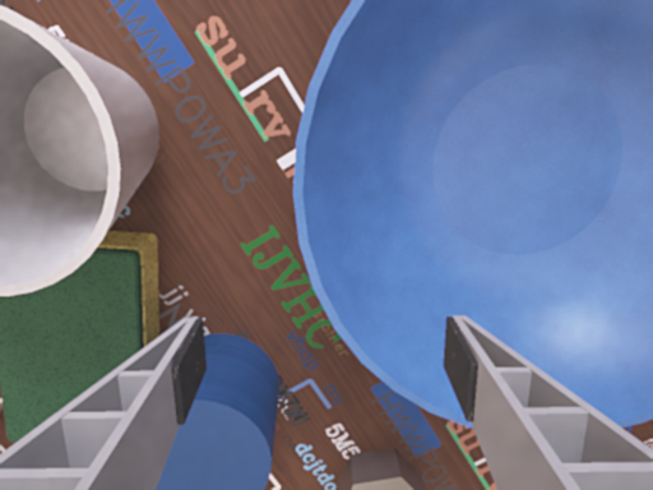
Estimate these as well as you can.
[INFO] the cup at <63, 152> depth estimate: 8.2 inches.
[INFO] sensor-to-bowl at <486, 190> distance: 8.6 inches.
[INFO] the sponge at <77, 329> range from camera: 8.0 inches.
